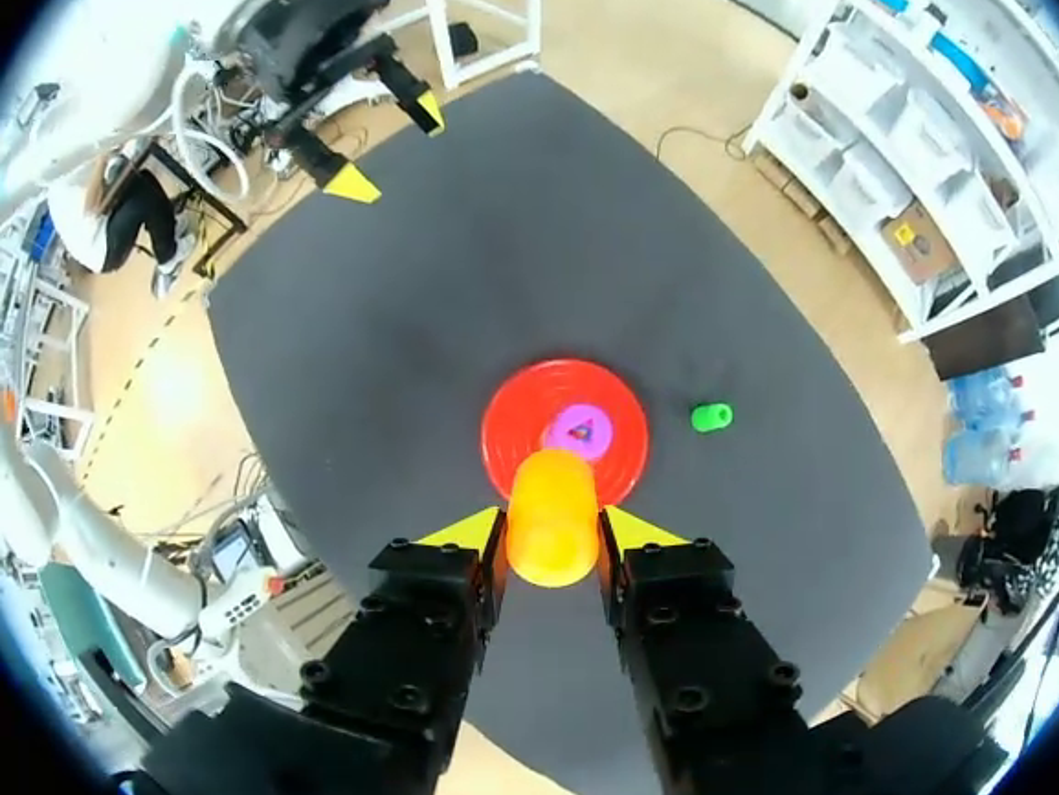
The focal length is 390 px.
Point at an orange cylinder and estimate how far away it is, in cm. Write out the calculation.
Location: (551, 518)
Endpoints: (507, 518), (597, 518)
Size in pixels = 597 - 507 = 90 px
True size ≈ 2.6 cm
Depth = focal length · true size / size in pixels = 390 · 2.6 / 90 = 11.3 cm
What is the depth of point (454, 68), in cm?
129.3
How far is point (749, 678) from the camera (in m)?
0.05
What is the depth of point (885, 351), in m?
1.20
